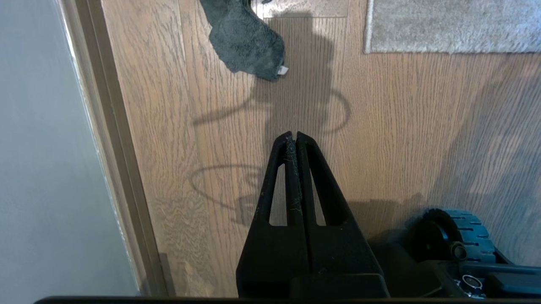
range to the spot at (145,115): 481 millimetres
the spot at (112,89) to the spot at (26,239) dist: 239 millimetres
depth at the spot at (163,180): 537 millimetres
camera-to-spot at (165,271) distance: 628 millimetres
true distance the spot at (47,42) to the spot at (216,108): 235 millimetres
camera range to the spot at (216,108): 477 millimetres
